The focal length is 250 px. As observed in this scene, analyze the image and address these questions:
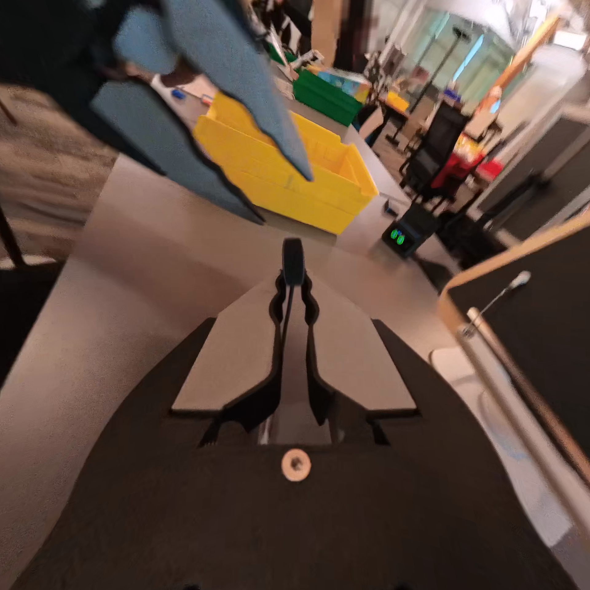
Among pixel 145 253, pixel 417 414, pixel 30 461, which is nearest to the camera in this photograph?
pixel 417 414

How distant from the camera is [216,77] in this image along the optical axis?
118 millimetres

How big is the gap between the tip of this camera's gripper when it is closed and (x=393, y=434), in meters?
0.108

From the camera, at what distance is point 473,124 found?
3595 mm

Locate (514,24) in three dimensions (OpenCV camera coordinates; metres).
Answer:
(4.071, -5.016, 4.589)

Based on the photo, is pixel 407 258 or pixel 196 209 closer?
pixel 196 209

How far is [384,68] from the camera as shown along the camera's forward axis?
3374 millimetres

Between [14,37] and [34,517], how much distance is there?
0.769ft

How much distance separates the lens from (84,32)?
0.102 metres

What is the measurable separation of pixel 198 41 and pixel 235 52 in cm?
1.6

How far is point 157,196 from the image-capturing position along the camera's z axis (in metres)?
0.338

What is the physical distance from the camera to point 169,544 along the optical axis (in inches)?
1.57

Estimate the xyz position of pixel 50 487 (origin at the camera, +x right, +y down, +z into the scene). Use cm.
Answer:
(-14.5, 11.4, 14.7)

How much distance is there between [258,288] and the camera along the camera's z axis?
0.114m

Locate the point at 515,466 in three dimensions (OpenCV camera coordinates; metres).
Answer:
(0.277, 0.216, 0.311)

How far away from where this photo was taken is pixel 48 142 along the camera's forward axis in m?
1.349

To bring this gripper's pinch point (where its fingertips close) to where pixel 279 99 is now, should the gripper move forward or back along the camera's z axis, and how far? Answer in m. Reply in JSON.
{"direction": "back", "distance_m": 0.025}

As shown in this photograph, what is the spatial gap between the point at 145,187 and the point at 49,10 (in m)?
0.268

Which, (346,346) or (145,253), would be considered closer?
(346,346)

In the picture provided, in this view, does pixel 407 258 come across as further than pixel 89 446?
Yes

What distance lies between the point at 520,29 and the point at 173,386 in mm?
7923

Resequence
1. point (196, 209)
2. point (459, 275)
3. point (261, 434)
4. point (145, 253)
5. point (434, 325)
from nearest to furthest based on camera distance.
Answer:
point (261, 434)
point (145, 253)
point (459, 275)
point (196, 209)
point (434, 325)

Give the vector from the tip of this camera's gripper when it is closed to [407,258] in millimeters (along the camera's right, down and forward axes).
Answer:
(251, -67, 399)

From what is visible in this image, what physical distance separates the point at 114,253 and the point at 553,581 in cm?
32.9

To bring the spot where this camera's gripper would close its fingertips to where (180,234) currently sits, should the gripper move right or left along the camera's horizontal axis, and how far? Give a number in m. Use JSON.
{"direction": "left", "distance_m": 0.145}

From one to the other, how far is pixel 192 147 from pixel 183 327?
0.163 meters

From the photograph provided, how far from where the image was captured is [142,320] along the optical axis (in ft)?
0.752
